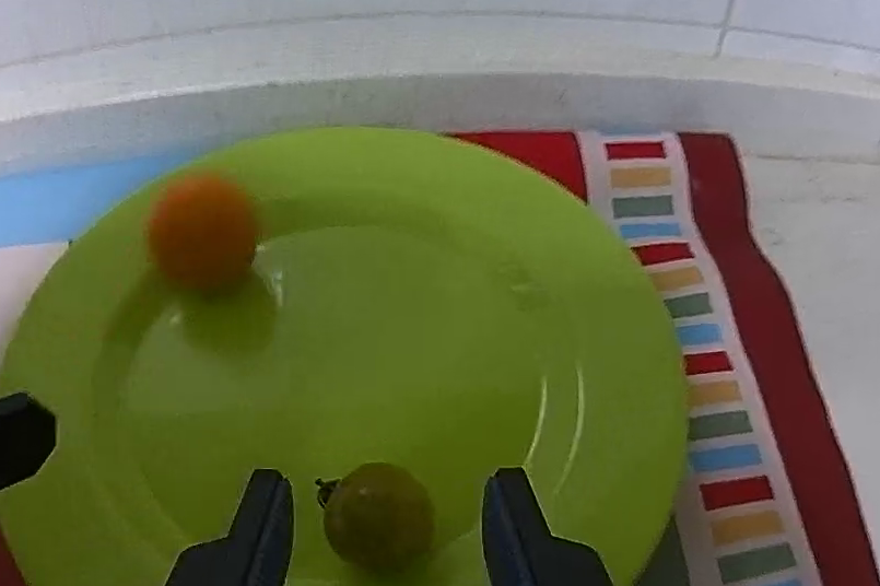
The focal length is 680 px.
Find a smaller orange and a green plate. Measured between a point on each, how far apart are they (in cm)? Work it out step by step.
Smaller orange: at (203, 232), depth ≈ 22.2 cm
Green plate: at (434, 311), depth ≈ 22.8 cm
Gap in the image plane ≈ 8.3 cm
Depth gap = 22.8 − 22.2 = 0.6 cm
Straight-line distance = √(gap in the image plane² + depth gap²) = √(8.3² + 0.6²) = 8.3 cm
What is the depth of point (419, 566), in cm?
17.0
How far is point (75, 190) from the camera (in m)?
0.27
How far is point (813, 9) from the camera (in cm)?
24.6
